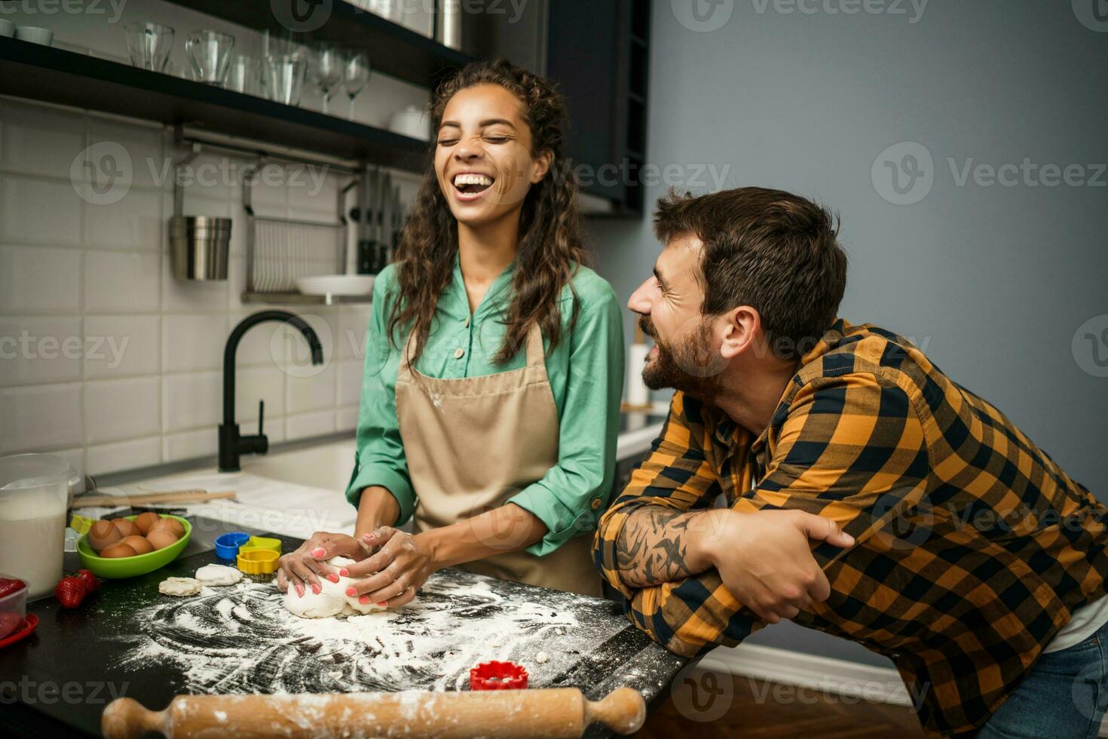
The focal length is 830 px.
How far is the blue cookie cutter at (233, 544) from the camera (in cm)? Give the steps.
Edges: (214, 540), (249, 540)
Real size parallel to the image plane ≈ 5.3 cm
Size in the image = 249 − 214 = 35 px
Distance = focal length × real size ÷ size in the image = 830 × 5.3 ÷ 35 = 125.7 cm
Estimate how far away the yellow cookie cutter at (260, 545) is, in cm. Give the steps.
Edges: (240, 547), (281, 549)
Real size parallel to the image plane ≈ 6.3 cm
Size in the image = √((281 − 240)² + (549 − 547)²) = 41 px
Distance = focal length × real size ÷ size in the image = 830 × 6.3 ÷ 41 = 127.5 cm
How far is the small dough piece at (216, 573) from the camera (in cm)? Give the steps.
Edges: (195, 575), (243, 575)
Real size parallel to the image plane ≈ 6.8 cm
Size in the image = 243 − 195 = 48 px
Distance = focal length × real size ÷ size in the image = 830 × 6.8 ÷ 48 = 117.6 cm
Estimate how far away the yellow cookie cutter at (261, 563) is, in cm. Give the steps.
Edges: (236, 562), (278, 562)
Real size parallel to the image plane ≈ 6.1 cm
Size in the image = 278 − 236 = 42 px
Distance = focal length × real size ÷ size in the image = 830 × 6.1 ÷ 42 = 120.5 cm
